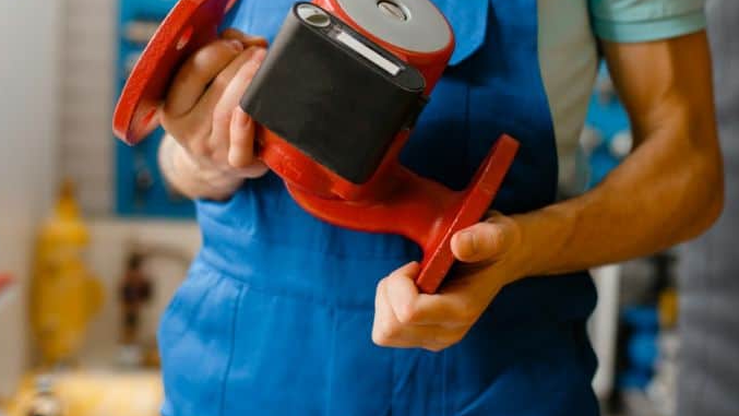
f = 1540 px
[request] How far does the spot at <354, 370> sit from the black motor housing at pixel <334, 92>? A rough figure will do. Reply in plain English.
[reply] The distance from the black motor housing at pixel <334, 92> to the spot at <354, 370> is 0.3m.
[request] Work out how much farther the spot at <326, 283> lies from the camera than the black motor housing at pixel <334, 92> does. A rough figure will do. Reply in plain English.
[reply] The depth of the spot at <326, 283> exceeds that of the black motor housing at pixel <334, 92> by 0.2m.
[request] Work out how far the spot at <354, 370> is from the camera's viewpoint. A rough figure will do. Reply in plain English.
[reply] From the viewpoint of this photo, the spot at <354, 370> is 1.3m away.
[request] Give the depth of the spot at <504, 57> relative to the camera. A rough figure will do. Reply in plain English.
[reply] The distance from the camera to the spot at <504, 57> is 1.3m.
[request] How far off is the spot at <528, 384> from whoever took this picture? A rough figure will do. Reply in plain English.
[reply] The distance from the camera to the spot at <528, 384> is 1.3m.
